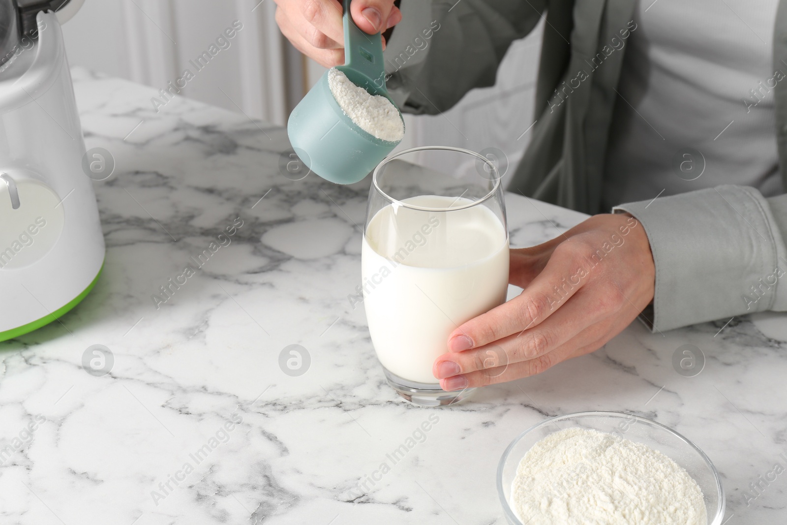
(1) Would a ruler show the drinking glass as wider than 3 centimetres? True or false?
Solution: true
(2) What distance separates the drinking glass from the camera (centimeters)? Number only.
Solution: 54
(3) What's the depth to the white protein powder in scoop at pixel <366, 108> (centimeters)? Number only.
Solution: 56
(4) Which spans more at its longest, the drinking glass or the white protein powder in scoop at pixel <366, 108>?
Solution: drinking glass
